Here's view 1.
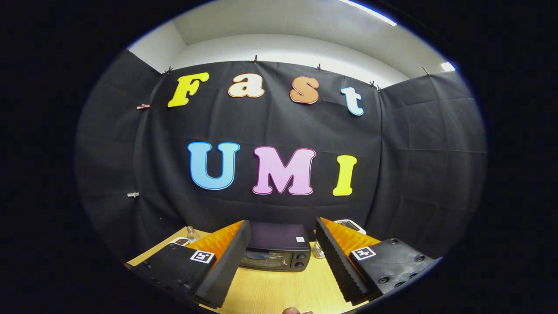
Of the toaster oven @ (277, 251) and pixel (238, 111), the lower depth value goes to the toaster oven @ (277, 251).
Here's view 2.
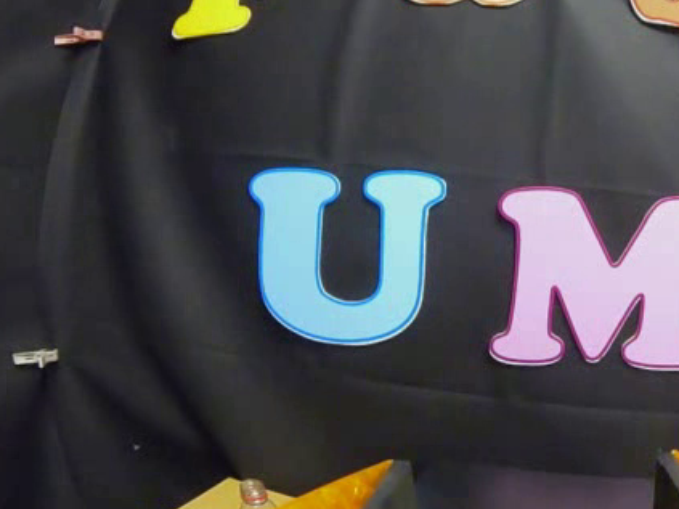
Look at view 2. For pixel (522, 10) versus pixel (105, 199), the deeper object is pixel (105, 199).
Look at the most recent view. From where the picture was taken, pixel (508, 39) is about eighty centimetres away.
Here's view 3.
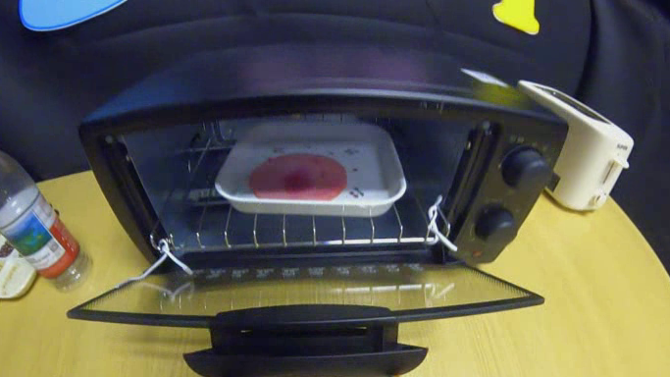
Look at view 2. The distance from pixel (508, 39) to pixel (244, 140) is fifty-one centimetres.
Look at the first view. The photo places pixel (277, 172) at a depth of eighty-four centimetres.
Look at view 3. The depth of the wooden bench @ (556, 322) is twenty-four centimetres.
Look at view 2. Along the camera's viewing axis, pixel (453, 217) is eighty-two centimetres out.
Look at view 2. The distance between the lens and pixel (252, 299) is ninety-five centimetres.
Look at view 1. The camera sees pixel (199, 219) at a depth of seventy-six centimetres.
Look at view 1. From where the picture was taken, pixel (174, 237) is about fifty-seven centimetres away.
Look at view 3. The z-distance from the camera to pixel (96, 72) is forty-three centimetres.
